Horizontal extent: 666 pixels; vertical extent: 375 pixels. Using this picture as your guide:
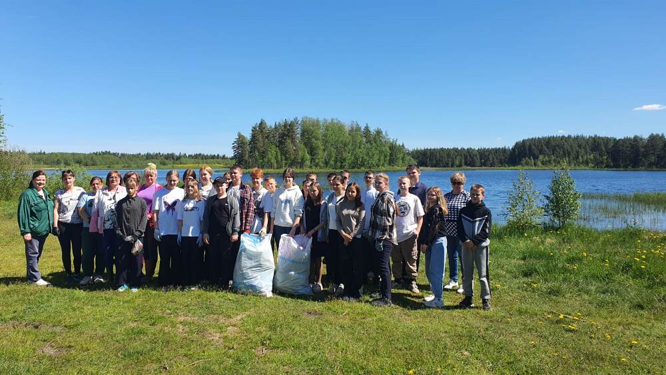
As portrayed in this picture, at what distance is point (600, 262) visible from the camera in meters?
7.69

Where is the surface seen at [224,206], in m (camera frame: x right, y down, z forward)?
(-1.78, 0.31, 6.09)

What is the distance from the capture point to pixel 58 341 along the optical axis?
4184 mm

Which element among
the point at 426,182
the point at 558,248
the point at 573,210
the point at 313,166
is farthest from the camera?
the point at 313,166

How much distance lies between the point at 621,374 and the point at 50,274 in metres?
9.00

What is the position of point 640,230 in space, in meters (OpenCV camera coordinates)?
(9.57, 1.35, 11.52)

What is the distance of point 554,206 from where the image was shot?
12.4m

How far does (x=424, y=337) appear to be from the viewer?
451 cm

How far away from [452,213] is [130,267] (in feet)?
18.0

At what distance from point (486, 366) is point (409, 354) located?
2.63 ft

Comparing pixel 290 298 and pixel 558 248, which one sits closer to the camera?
pixel 290 298

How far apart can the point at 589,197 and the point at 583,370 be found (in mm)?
26243

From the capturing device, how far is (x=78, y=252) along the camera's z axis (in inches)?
266

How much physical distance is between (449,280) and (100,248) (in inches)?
255

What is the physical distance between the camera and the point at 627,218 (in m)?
18.3

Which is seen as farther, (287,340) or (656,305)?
(656,305)

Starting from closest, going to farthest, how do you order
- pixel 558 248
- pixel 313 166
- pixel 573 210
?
1. pixel 558 248
2. pixel 573 210
3. pixel 313 166

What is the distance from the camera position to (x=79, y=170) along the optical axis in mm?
21938

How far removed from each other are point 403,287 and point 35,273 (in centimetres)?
640

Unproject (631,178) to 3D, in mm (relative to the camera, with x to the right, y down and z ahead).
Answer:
(40397, -1171, 50031)

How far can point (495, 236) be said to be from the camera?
39.7 feet

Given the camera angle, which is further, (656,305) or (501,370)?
(656,305)

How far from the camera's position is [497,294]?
21.1 ft
